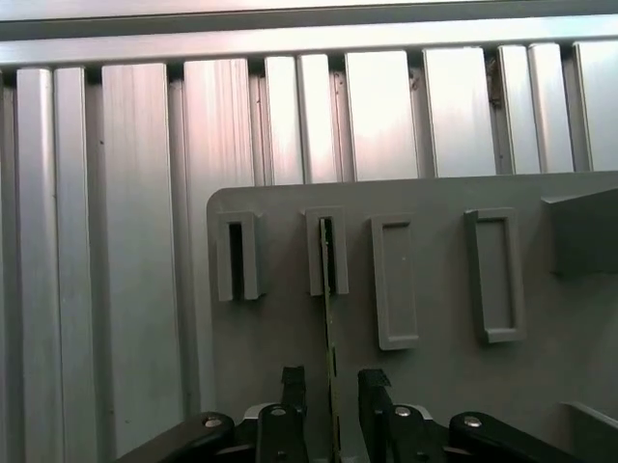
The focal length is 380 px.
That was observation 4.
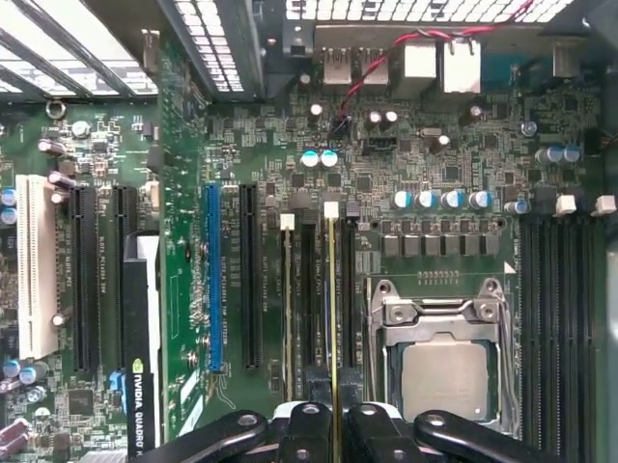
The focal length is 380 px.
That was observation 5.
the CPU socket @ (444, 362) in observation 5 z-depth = 191mm.
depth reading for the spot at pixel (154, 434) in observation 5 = 123mm.
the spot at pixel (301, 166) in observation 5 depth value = 195mm.
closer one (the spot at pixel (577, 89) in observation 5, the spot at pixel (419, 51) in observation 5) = The spot at pixel (419, 51) in observation 5.
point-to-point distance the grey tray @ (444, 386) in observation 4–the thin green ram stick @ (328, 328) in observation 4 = 61mm.
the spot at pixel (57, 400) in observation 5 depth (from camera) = 190mm.
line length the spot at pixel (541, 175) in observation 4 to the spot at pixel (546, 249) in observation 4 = 35mm.
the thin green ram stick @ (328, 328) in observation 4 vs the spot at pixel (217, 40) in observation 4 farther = The spot at pixel (217, 40) in observation 4.
